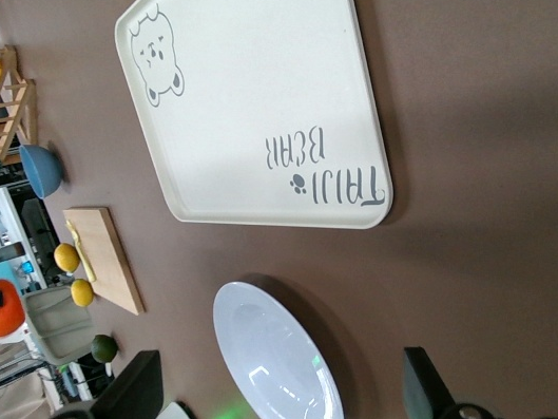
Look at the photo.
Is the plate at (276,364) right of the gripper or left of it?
left
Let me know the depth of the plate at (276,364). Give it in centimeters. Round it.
around 51 centimetres
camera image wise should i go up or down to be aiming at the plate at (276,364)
down
